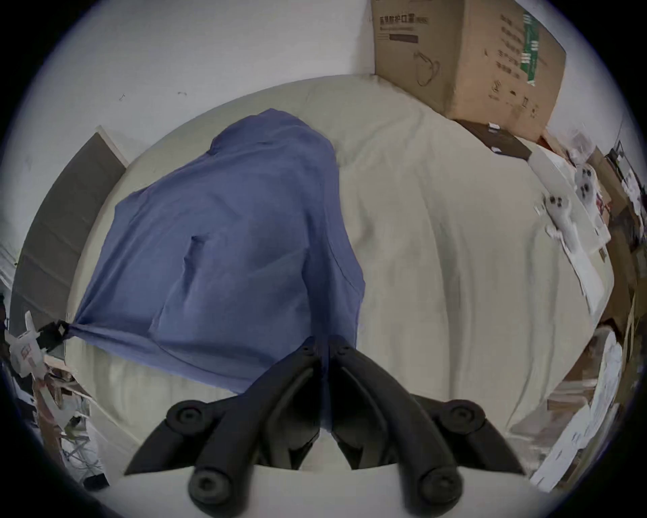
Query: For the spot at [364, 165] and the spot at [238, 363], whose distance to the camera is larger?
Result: the spot at [364, 165]
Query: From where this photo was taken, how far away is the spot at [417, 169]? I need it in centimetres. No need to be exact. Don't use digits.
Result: twenty-four centimetres
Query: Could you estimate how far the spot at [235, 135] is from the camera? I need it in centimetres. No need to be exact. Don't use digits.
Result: thirty centimetres
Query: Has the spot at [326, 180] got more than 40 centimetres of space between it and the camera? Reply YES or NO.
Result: NO
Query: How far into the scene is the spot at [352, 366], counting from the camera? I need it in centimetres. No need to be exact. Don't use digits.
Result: seven centimetres
